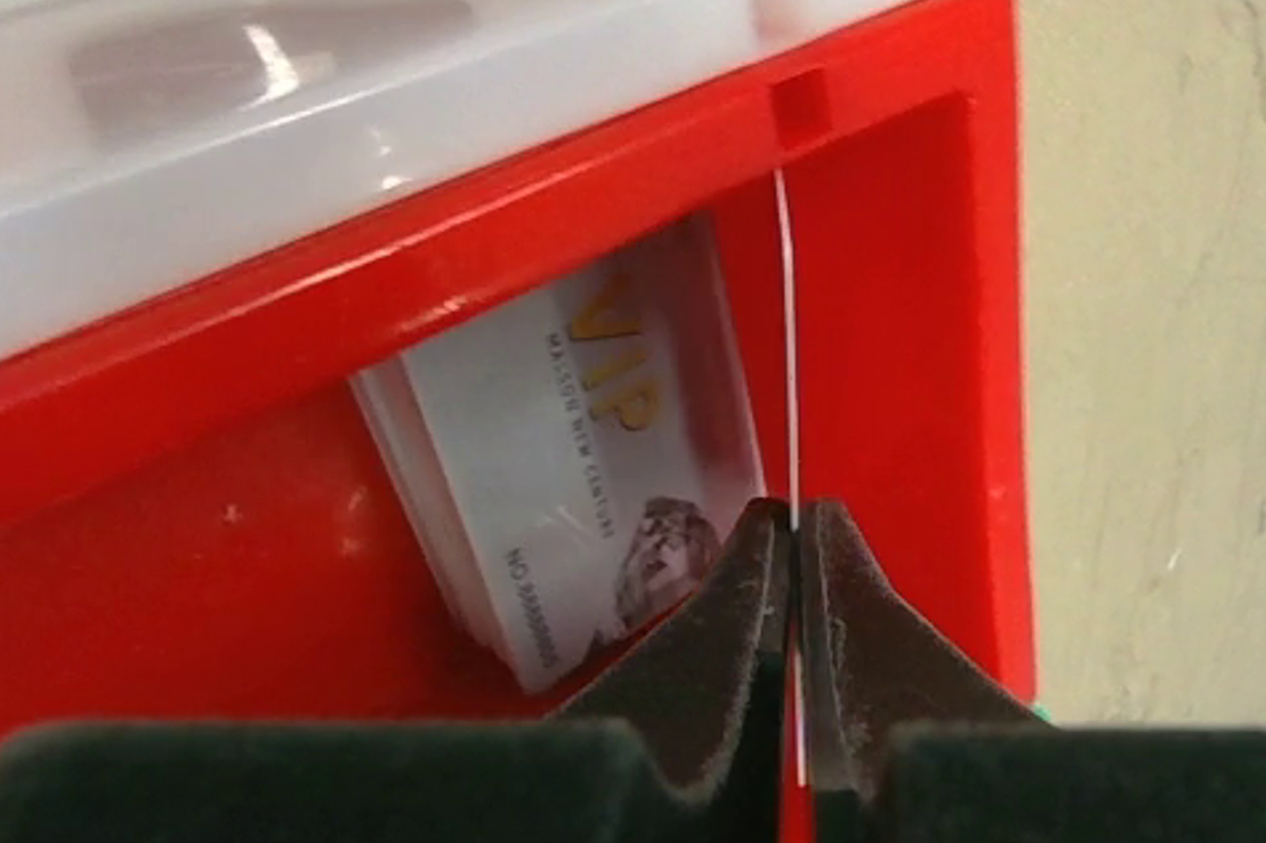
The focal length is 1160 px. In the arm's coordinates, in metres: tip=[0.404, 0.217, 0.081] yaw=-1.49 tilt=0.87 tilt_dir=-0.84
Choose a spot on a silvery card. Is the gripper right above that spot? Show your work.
Silvery card: pixel (575, 448)
Spot straight below the gripper: (600, 414)
Error right in the image ≈ -0.004 m
Error up in the image ≈ -0.005 m
Image right, in the arm's axes = (cos(yaw), sin(yaw)) = (cos(-1.49), sin(-1.49)) = (0.081, -0.997)
Image up, in the arm's axes = (-sin(yaw), cos(yaw)) = (0.997, 0.081)
Move = error right * image right + error up * image up = -0.004 * (0.081, -0.997) + (-0.005) * (0.997, 0.081) = (-0.005, 0.004) m
New position = tip + move = (0.404, 0.217) + (-0.005, 0.004) = (0.399, 0.221) m
Distance to move = sqrt((-0.005)^2 + 0.004^2) = 0.006 m
Lined up (within 0.02 m)? 0.006 < 0.02, so yes
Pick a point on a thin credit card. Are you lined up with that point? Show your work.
Thin credit card: pixel (785, 341)
Spot straight below the gripper: (600, 414)
Error right in the image ≈ 0.028 m
Error up in the image ≈ 0.008 m
Image right, in the arm's axes = (cos(yaw), sin(yaw)) = (cos(-1.49), sin(-1.49)) = (0.081, -0.997)
Image up, in the arm's axes = (-sin(yaw), cos(yaw)) = (0.997, 0.081)
Move = error right * image right + error up * image up = 0.028 * (0.081, -0.997) + 0.008 * (0.997, 0.081) = (0.010, -0.027) m
New position = tip + move = (0.404, 0.217) + (0.010, -0.027) = (0.414, 0.190) m
Distance to move = sqrt(0.010^2 + (-0.027)^2) = 0.029 m
Lined up (within 0.02 m)? 0.029 >= 0.02, so no
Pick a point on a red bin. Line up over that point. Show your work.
Red bin: pixel (57, 620)
Spot straight below the gripper: (600, 414)
Error right in the image ≈ -0.074 m
Error up in the image ≈ -0.017 m
Image right, in the arm's axes = (cos(yaw), sin(yaw)) = (cos(-1.49), sin(-1.49)) = (0.081, -0.997)
Image up, in the arm's axes = (-sin(yaw), cos(yaw)) = (0.997, 0.081)
Move = error right * image right + error up * image up = -0.074 * (0.081, -0.997) + (-0.017) * (0.997, 0.081) = (-0.023, 0.072) m
New position = tip + move = (0.404, 0.217) + (-0.023, 0.072) = (0.381, 0.289) m
Distance to move = sqrt((-0.023)^2 + 0.072^2) = 0.076 m
Lined up before the move (within 0.02 m)? 0.076 >= 0.02, so no
